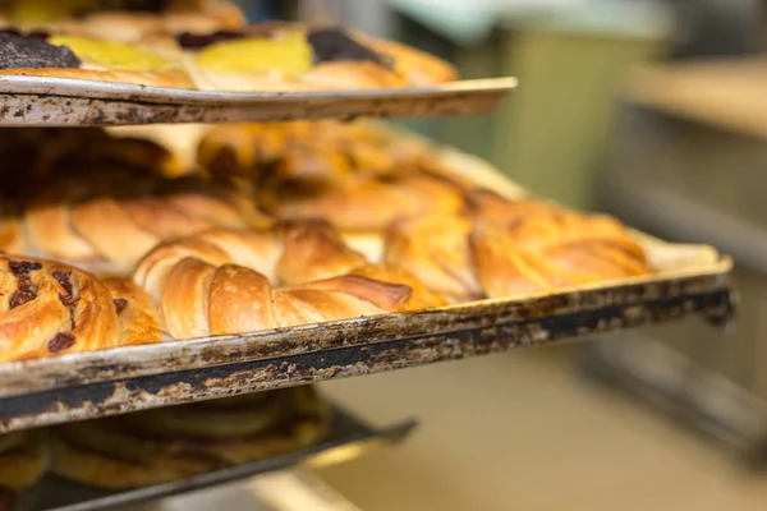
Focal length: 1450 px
The true length of the danish pastry seen at (x=187, y=438), not its pixel size, is 0.120m.
Relative to the camera, the danish pastry seen at (x=187, y=438) sits at a depth of 0.622m.
